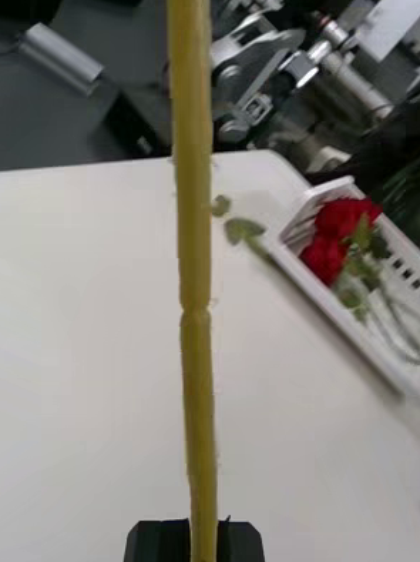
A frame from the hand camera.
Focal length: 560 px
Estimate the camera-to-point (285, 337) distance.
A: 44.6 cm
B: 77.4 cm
B: 77.4 cm
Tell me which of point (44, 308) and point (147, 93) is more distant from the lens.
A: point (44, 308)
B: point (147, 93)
B: point (147, 93)
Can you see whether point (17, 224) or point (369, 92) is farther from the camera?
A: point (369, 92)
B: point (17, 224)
A: point (369, 92)
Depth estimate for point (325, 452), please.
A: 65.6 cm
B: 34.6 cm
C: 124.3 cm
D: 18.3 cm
A: 65.6 cm
